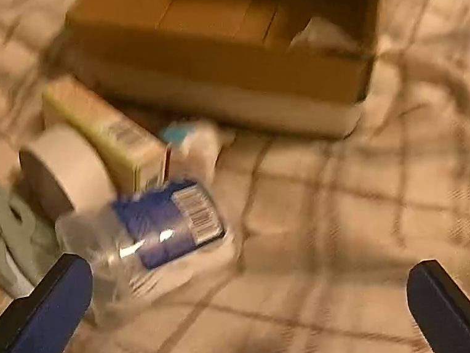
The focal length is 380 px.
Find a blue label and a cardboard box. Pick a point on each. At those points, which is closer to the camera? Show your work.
Blue label: at (175, 219), depth ≈ 18.0 cm
Cardboard box: at (188, 21), depth ≈ 36.9 cm
Comparison: 18.0 < 36.9
Answer: blue label
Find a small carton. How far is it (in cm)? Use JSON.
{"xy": [133, 154], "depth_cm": 20.7}
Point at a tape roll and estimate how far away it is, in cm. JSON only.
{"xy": [65, 171], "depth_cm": 19.9}
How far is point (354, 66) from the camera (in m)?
0.21
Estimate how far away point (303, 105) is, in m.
0.25
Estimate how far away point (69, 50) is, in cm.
29.4
